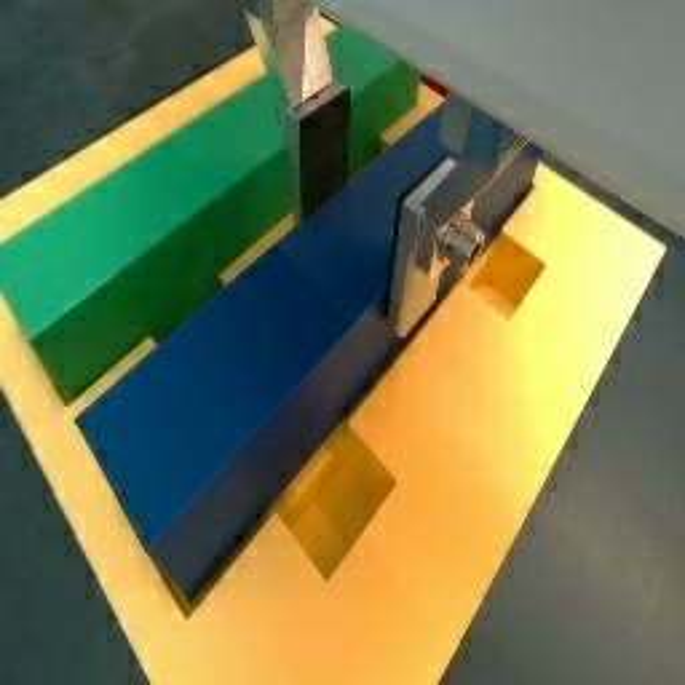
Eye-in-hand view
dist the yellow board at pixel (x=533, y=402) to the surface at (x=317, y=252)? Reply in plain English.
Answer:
Estimated: 8.7 centimetres.
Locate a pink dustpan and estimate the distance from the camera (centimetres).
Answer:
I can't find the pink dustpan in this picture.
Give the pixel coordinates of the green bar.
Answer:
(x=135, y=242)
